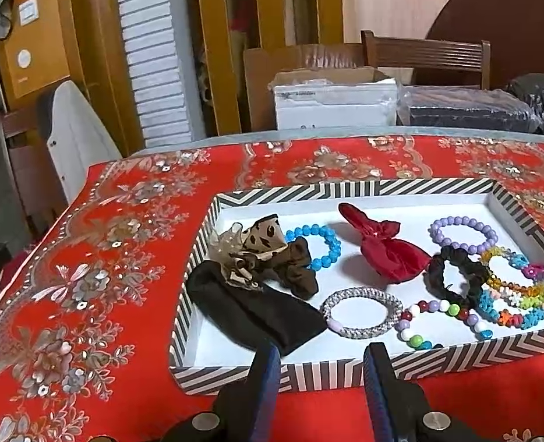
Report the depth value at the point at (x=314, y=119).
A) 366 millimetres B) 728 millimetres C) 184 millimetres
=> B
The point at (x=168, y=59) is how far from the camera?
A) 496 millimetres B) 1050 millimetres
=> B
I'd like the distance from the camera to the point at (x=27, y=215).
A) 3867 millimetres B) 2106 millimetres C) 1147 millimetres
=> C
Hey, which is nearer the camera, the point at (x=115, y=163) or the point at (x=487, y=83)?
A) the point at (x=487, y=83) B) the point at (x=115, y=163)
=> B
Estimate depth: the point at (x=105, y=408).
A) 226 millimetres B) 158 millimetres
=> A
